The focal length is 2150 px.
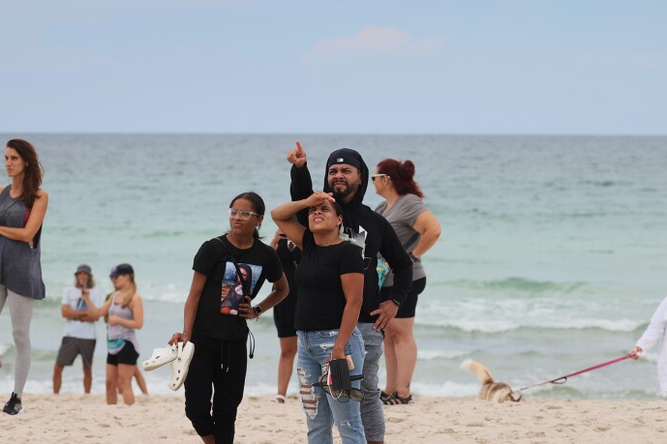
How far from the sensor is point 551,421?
1544 cm

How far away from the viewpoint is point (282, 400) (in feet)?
55.8

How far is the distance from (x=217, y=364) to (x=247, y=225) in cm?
85

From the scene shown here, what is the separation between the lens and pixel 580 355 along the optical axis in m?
28.7

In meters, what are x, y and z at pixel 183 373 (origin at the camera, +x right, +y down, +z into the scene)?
(-0.76, 0.77, 10.88)

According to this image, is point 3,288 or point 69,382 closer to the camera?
point 3,288

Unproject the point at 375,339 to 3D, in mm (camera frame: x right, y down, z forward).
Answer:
(213, 600, 11031)

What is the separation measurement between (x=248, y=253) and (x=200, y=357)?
604 mm

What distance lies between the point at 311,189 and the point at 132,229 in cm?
4813

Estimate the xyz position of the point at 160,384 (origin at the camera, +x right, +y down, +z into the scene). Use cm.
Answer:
(-206, 194, 2557)

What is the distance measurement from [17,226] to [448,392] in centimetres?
1081

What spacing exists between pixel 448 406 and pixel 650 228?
4343 centimetres

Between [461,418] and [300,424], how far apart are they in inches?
46.9

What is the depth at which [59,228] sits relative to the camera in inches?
2301

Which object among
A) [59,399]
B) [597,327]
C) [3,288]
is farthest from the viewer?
[597,327]

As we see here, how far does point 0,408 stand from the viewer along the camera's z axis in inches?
637

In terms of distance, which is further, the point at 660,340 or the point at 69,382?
the point at 69,382

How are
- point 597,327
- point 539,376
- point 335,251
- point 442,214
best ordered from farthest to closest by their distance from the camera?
1. point 442,214
2. point 597,327
3. point 539,376
4. point 335,251

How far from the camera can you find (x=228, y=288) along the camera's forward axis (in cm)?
1117

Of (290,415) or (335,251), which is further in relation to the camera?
(290,415)

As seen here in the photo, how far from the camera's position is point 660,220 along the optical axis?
63.6 meters

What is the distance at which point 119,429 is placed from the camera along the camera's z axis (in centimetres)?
1492

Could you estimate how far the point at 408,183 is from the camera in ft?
50.3
